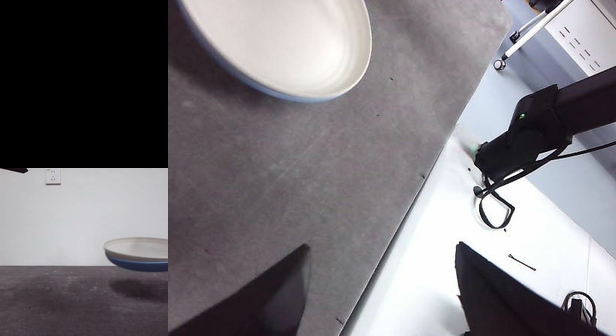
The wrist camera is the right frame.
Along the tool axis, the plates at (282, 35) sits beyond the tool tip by 32.5 centimetres.
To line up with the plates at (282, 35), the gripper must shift left.
